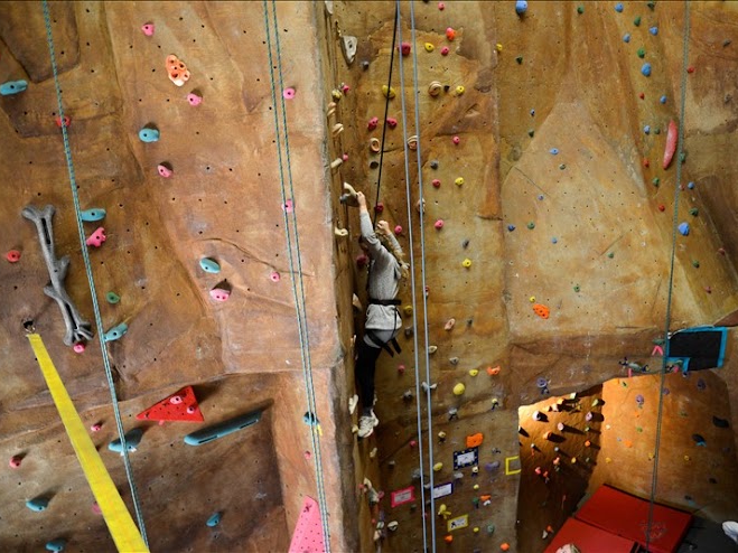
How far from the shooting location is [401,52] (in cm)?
404

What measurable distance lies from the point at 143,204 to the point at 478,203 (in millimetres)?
2412

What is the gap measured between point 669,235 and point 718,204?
468 millimetres

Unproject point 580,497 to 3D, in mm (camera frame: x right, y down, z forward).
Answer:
(2312, 2417, 6639)

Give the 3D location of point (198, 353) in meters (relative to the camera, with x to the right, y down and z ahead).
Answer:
(-0.92, 0.42, 3.29)

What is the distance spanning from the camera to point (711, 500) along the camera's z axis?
233 inches

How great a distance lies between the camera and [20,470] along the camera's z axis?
3102mm

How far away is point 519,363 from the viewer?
15.9 feet

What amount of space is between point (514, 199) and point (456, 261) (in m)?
0.69

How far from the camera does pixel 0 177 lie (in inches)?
106

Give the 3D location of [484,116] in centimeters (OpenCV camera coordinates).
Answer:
(83, -115, 437)

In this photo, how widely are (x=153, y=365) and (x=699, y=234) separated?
14.0ft

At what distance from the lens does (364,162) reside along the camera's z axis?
4168 mm

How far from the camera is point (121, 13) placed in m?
2.78

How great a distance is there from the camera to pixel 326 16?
3277mm

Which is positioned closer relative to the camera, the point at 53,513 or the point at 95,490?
the point at 95,490

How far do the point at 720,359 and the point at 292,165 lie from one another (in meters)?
4.11

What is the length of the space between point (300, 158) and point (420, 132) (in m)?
1.46

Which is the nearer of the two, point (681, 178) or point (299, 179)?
point (299, 179)

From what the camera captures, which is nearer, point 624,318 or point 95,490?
point 95,490

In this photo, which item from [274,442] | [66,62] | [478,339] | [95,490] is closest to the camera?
[95,490]

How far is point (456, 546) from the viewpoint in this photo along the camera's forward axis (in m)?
5.13

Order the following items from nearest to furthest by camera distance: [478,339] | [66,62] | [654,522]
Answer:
[66,62] → [478,339] → [654,522]
